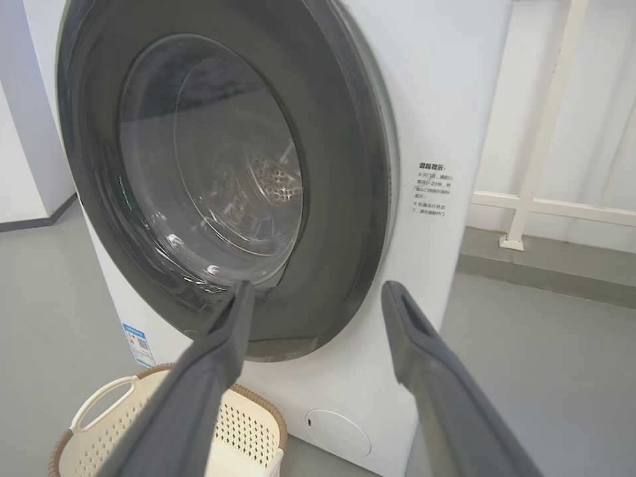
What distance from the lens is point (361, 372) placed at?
399 millimetres

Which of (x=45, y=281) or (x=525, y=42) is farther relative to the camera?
(x=45, y=281)

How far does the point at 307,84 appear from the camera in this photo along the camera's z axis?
0.25 metres

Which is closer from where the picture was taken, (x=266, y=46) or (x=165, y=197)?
(x=266, y=46)

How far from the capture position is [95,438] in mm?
438

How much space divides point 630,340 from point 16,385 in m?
1.36

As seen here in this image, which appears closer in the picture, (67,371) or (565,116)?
(67,371)

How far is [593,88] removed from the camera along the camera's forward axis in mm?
805

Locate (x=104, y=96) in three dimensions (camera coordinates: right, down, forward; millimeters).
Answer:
(-263, -175, 384)

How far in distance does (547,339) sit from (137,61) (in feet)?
3.10

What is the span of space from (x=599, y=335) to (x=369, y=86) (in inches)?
35.30

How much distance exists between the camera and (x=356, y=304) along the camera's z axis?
305mm

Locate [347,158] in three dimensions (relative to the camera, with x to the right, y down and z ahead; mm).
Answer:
(23, -64, 257)

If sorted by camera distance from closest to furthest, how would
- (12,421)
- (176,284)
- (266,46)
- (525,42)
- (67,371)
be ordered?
(266,46) < (176,284) < (12,421) < (67,371) < (525,42)

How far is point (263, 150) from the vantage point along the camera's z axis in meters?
0.35

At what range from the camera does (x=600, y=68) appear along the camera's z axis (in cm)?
78.5

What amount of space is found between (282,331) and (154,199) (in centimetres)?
26.3

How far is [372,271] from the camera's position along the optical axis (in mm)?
284

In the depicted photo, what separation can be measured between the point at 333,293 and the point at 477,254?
790mm

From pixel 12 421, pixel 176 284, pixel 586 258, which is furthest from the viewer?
pixel 586 258

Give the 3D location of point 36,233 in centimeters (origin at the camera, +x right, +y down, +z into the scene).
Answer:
(-122.9, -2.1, 134.6)

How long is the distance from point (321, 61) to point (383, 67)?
0.05m

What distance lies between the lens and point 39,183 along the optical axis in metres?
1.41
